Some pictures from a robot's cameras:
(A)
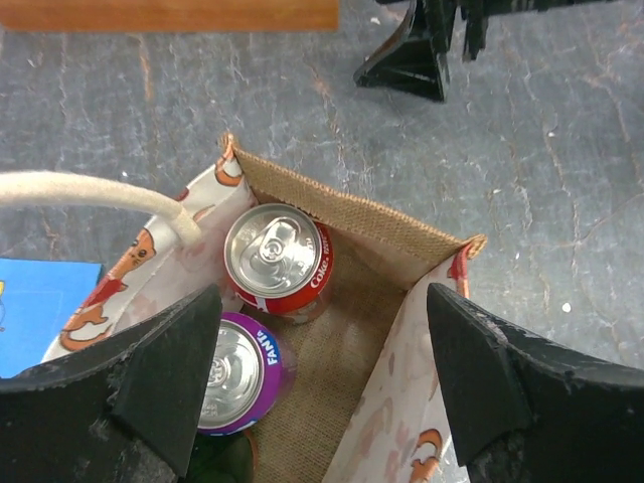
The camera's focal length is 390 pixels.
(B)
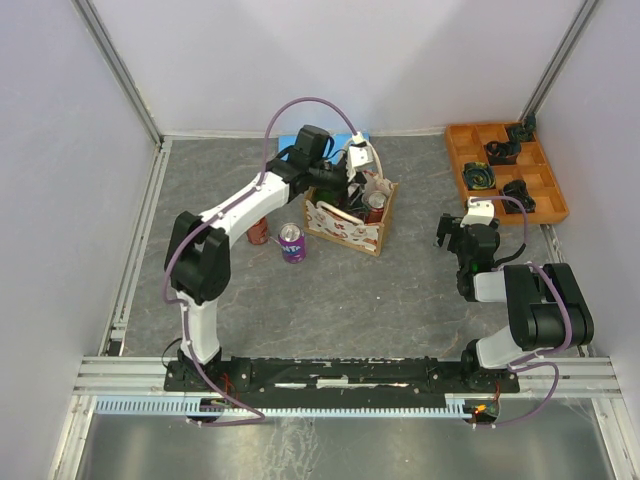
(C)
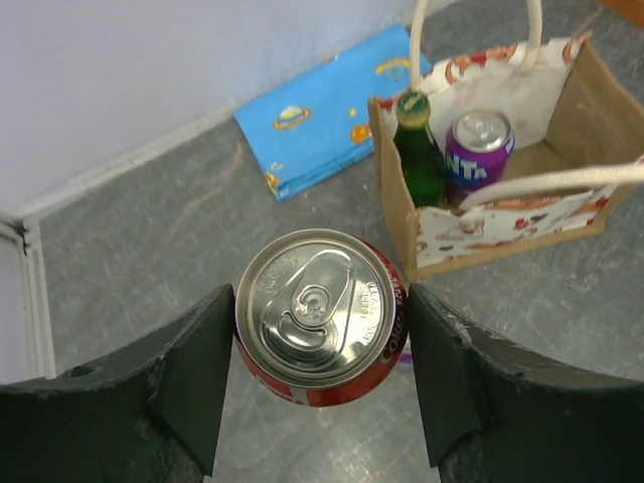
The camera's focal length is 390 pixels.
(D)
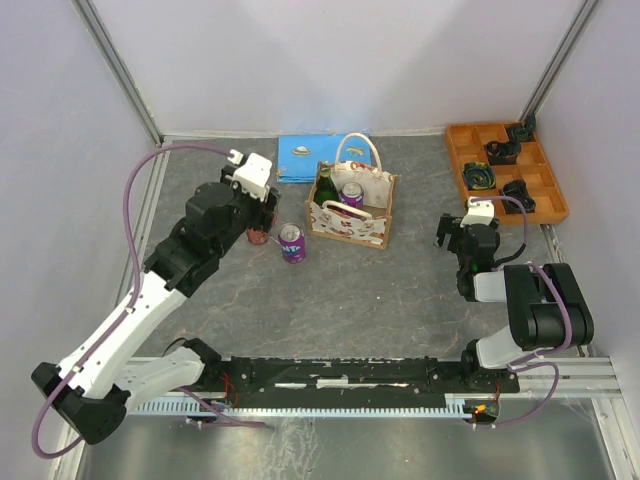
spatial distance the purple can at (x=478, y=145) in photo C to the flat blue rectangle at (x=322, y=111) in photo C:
10.2 inches.
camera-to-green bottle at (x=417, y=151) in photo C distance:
13.9 inches.
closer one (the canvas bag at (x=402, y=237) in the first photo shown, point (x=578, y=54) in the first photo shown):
The canvas bag at (x=402, y=237) in the first photo shown.
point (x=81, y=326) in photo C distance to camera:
20.5 inches.
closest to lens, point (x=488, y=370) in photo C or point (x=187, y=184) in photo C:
Point (x=488, y=370) in photo C.
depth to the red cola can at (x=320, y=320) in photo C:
5.0 inches.
